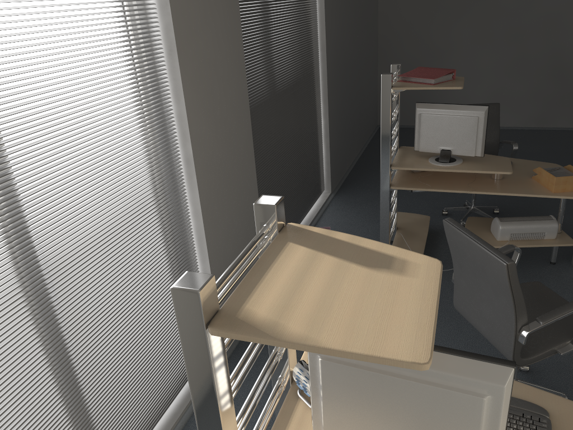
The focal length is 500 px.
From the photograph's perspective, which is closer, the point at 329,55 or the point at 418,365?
the point at 418,365

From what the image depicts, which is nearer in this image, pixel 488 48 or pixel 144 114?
pixel 144 114

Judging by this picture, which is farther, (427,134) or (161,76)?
(427,134)

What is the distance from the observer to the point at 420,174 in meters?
3.95

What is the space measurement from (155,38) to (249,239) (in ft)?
5.00

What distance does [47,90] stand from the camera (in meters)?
1.79

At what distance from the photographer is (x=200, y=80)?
2.67 m

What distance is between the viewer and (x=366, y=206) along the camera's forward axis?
5.27 metres

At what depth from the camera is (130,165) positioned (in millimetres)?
2255

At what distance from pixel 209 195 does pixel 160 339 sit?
84 cm

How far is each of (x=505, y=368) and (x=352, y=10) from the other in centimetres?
555

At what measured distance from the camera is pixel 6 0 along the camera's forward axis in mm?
1610

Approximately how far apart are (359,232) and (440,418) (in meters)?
3.55

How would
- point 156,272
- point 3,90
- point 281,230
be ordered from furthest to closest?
1. point 156,272
2. point 3,90
3. point 281,230

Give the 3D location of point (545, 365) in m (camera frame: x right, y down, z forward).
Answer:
(1.54, 0.90, 2.95)

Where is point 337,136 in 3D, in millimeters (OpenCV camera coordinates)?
(577, -890, 5655)

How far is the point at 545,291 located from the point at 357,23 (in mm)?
4556

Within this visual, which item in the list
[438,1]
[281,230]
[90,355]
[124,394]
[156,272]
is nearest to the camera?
[281,230]

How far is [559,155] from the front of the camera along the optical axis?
631 centimetres

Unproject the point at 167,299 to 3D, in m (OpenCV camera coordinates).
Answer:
(-0.63, 0.45, 2.64)

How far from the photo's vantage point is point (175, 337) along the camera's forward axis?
276cm

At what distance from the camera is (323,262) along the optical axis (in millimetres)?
1300

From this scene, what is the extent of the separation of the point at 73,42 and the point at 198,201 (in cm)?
104
